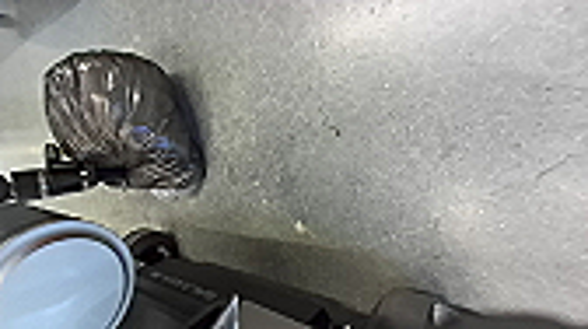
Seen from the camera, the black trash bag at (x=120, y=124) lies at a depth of 55.2 cm.
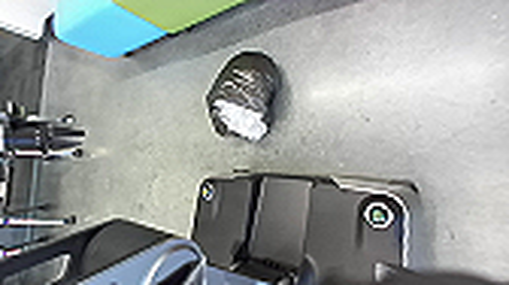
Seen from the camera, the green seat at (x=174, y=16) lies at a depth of 128.9 cm.
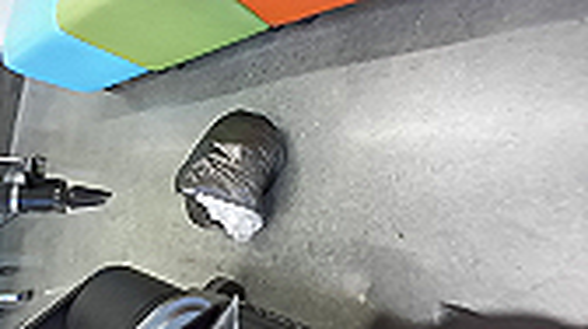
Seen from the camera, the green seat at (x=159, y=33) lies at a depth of 96.0 cm.
